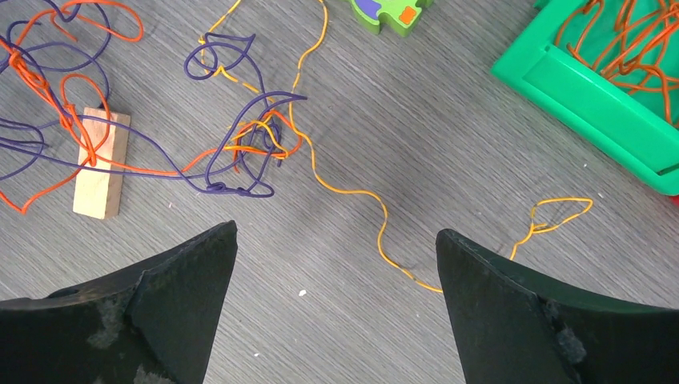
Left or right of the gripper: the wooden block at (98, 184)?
Left.
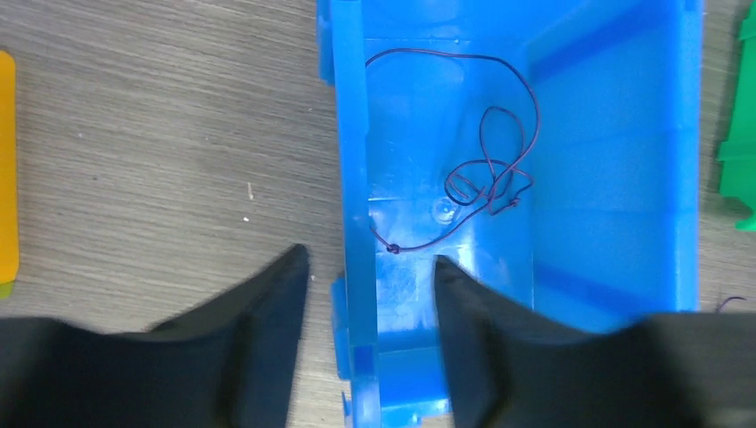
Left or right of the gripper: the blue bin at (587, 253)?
Right.
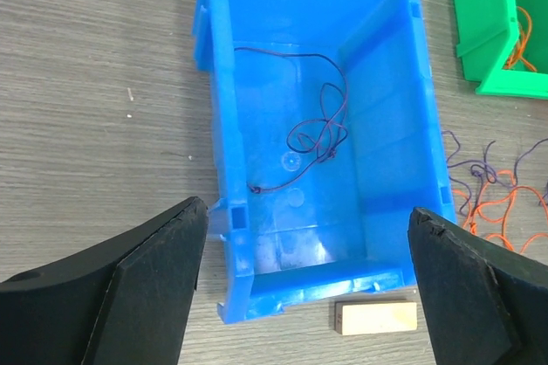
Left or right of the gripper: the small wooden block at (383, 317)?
Right.
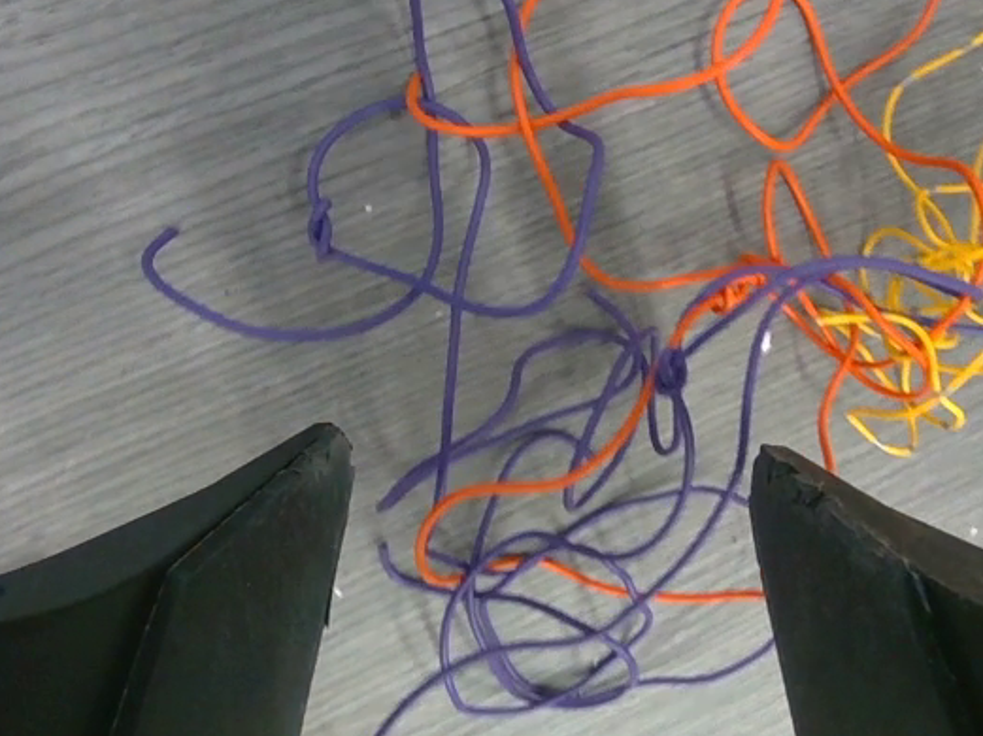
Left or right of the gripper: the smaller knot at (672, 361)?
Right.
